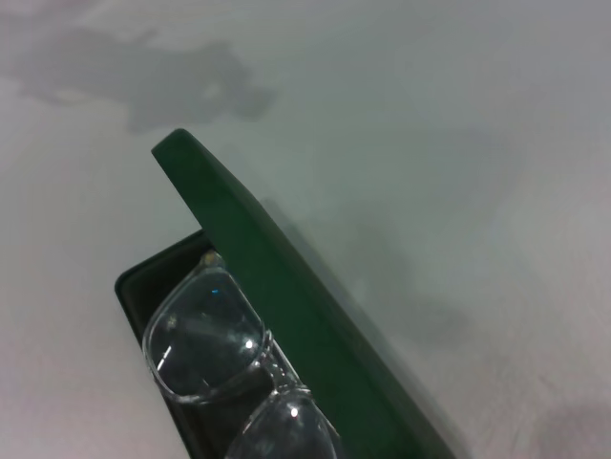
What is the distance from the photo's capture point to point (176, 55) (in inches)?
14.08

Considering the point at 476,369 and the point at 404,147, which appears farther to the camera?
the point at 404,147

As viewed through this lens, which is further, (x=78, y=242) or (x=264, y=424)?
(x=78, y=242)

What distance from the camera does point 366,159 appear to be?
0.286 meters

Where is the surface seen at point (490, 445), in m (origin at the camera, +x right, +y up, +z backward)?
(0.061, -0.073, -0.200)

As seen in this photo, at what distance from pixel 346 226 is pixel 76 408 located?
13.4 centimetres

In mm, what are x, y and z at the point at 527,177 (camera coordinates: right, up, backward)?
(98, 24, -265)

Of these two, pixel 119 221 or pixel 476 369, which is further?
pixel 119 221

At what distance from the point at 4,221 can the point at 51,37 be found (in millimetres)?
156

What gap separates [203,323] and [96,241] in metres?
0.079

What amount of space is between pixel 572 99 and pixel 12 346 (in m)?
0.285

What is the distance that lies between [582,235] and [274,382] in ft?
0.462

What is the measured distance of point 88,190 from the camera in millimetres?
300

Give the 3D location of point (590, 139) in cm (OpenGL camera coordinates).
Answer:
(13.0, 4.3, -27.3)

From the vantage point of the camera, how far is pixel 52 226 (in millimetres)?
289

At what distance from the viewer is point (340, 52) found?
33.8cm

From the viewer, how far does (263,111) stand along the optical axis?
317 mm

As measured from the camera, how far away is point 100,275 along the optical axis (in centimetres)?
26.7

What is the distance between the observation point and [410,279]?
0.242m

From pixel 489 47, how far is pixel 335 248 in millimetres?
154

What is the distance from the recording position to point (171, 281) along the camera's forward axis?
0.845 ft
